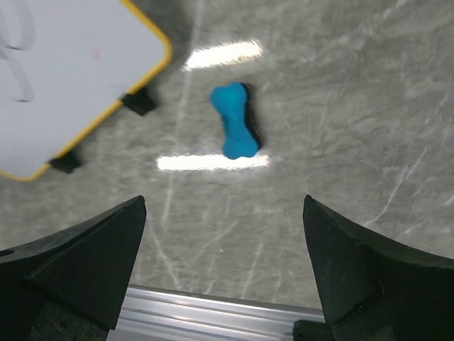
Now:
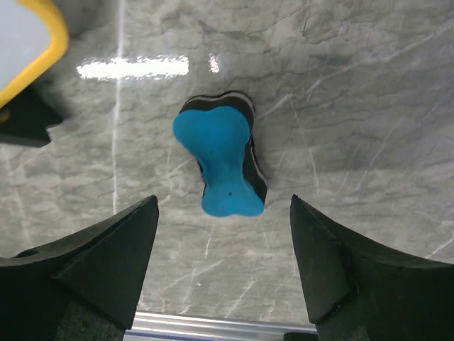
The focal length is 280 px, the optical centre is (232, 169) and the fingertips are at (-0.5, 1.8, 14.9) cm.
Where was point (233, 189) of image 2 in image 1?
[239, 135]
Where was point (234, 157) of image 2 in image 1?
[239, 112]
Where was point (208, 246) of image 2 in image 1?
[229, 204]
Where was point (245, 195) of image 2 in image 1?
[246, 139]
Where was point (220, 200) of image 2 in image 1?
[233, 145]
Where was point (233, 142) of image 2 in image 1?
[238, 102]
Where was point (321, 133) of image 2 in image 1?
[289, 105]
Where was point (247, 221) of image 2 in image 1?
[254, 176]
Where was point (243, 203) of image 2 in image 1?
[245, 146]
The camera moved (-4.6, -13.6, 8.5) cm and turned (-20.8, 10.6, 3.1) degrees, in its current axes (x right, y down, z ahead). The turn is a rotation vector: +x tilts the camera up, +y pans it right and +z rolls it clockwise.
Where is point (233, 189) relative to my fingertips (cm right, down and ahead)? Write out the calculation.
In image 1: (239, 135)
Lens distortion: small
With the camera's turn undone = (239, 135) rotated by (20.8, -10.6, -3.1) degrees = (179, 21)
Shift in y = 21 − 189 = -168 px
Pixels from centre = 21 − 169 = -148 px
Depth = (focal length × move down − pixels from centre × move ahead) ÷ shift = (280 × (-13.6) − (-148) × 8.5) ÷ (-168) = (-3808 − (-1258)) ÷ (-168) = -2550 ÷ (-168) = 15.2 cm
Right of the camera = (x − centre x) × depth ÷ focal length = (233 − 232) × 15.2 ÷ 280 = 0.1 cm
Down from the camera = (y − centre y) × depth ÷ focal length = (189 − 169) × 15.2 ÷ 280 = 1.1 cm
From the fingertips = (right, down, depth) − fingertips = (0.1, 1.1, 15.2) − (-0.5, 1.8, 14.9) = (0.6, -0.7, 0.3) cm
Between the fingers? maybe
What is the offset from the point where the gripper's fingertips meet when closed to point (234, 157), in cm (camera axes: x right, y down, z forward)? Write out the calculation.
In image 1: (239, 112)
Lens distortion: small
With the camera's turn undone = (239, 112) rotated by (20.8, -10.6, -3.1) degrees = (176, -9)
Shift in y = -9 − 157 = -166 px
Pixels from centre = -9 − 169 = -178 px
Depth = (focal length × move down − pixels from centre × move ahead) ÷ shift = (280 × (-13.6) − (-178) × 8.5) ÷ (-166) = (-3808 − (-1513)) ÷ (-166) = -2295 ÷ (-166) = 13.8 cm
Right of the camera = (x − centre x) × depth ÷ focal length = (234 − 232) × 13.8 ÷ 280 = 0.1 cm
Down from the camera = (y − centre y) × depth ÷ focal length = (157 − 169) × 13.8 ÷ 280 = -0.6 cm
From the fingertips = (right, down, depth) − fingertips = (0.1, -0.6, 13.8) − (-0.5, 1.8, 14.9) = (0.6, -2.4, -1.1) cm
Between the fingers? no
